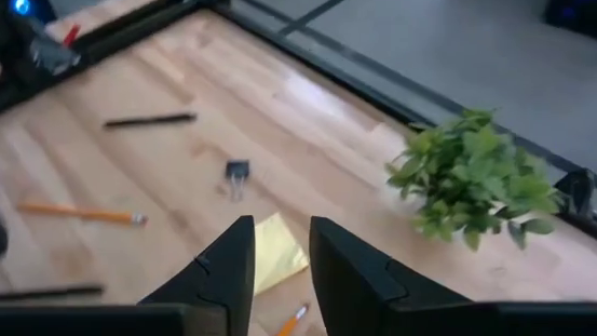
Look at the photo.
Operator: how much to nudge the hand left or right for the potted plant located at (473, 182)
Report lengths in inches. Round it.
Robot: right 7
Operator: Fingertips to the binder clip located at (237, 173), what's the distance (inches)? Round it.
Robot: 15
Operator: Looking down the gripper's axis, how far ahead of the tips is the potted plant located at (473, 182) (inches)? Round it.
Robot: 8
